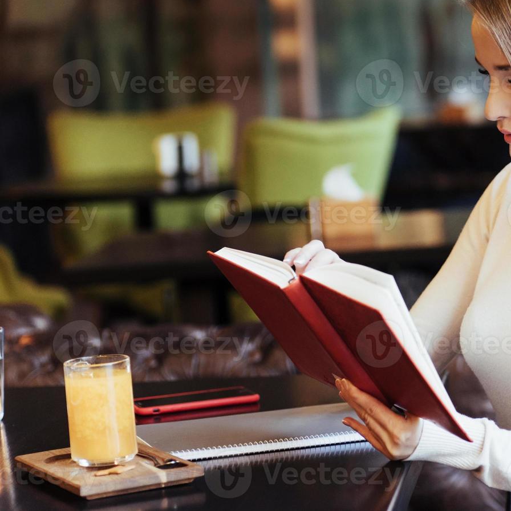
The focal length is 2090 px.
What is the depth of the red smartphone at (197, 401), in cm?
226.7
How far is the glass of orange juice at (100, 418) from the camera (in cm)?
202.2
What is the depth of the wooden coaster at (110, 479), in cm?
200.1
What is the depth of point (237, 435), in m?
2.148
